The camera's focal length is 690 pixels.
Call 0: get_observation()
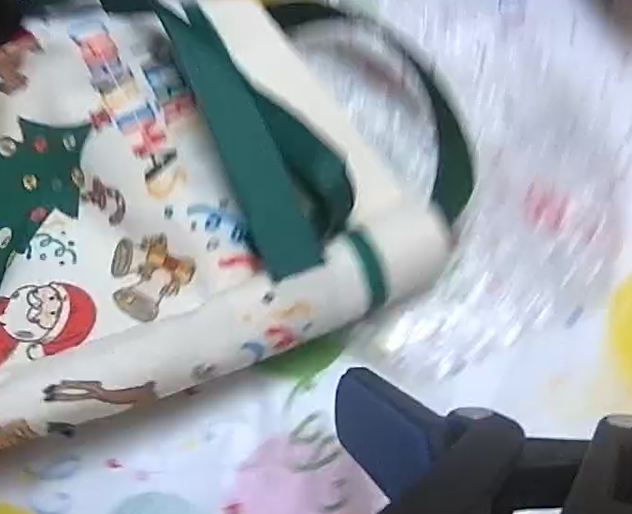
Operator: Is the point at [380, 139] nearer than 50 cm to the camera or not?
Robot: yep
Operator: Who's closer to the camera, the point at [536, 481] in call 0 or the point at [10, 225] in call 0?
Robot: Measured from the camera, the closer of the point at [536, 481] in call 0 and the point at [10, 225] in call 0 is the point at [536, 481] in call 0.
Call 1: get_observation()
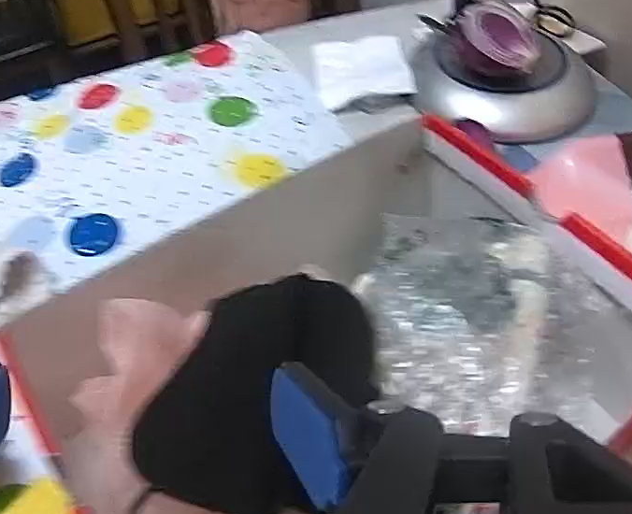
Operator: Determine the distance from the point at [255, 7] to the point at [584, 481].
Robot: The point at [584, 481] lies at a distance from the point at [255, 7] of about 112.4 cm.
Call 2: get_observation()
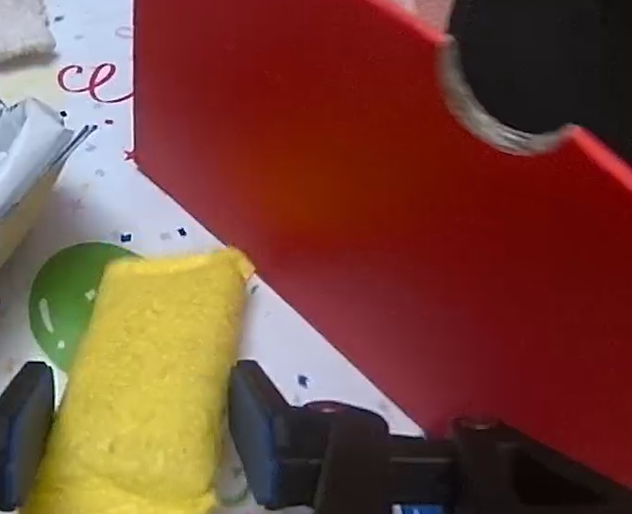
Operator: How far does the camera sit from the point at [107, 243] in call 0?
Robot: The range from the camera to the point at [107, 243] in call 0 is 20.5 cm.
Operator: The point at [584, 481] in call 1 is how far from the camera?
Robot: The range from the camera to the point at [584, 481] in call 1 is 8.6 cm.
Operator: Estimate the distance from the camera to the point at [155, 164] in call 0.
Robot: The point at [155, 164] in call 0 is at a depth of 21.0 cm.
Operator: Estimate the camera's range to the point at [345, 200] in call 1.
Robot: The camera depth at the point at [345, 200] in call 1 is 41.0 cm.
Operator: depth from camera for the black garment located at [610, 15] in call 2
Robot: Seen from the camera, the black garment located at [610, 15] in call 2 lies at a depth of 18.6 cm.
